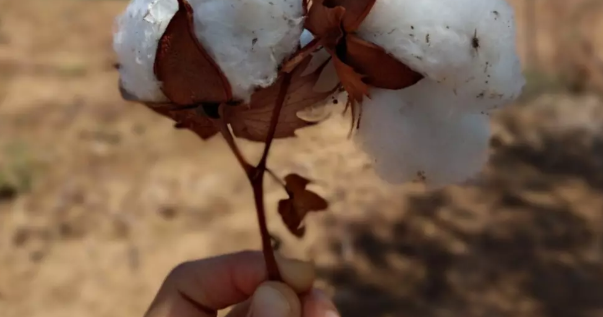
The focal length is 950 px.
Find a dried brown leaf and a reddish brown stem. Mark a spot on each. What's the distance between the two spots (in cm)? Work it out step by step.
Dried brown leaf: at (266, 104), depth: about 34.0 cm
Reddish brown stem: at (260, 183), depth: about 36.1 cm
Gap across the image: about 2.9 cm
Depth gap = 36.1 - 34.0 = 2.1 cm
Straight-line distance = sqrt(gap across the image^2 + depth gap^2) = sqrt(2.9^2 + 2.1^2) = 3.6 cm
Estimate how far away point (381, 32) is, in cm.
31.3
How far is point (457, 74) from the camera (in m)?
0.31
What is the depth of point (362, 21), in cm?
31.2
